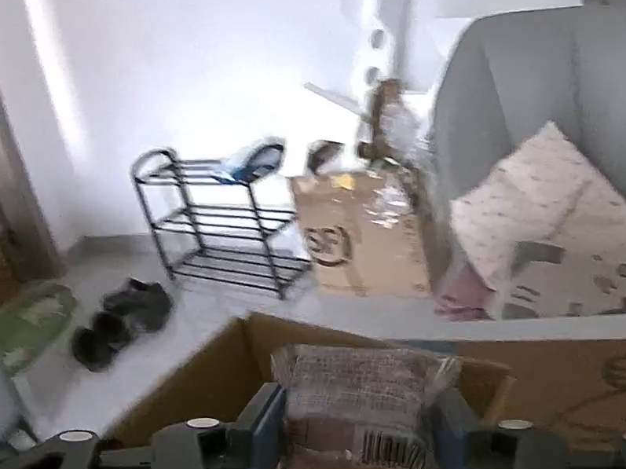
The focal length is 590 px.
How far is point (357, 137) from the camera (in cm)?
170.9
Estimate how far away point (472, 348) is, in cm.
41.5
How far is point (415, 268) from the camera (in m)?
1.769
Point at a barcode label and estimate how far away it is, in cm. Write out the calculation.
Position in the image: (386, 450)
Edge pixels: (362, 442), (425, 464)
Apparent span = √((425 − 362)² + (464 − 442)²) = 67 px
Actual span ≈ 1.4 cm
Depth = focal length × actual span / apparent span = 590 × 1.4 / 67 = 12.3 cm
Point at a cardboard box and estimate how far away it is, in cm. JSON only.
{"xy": [369, 233], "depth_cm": 175.8}
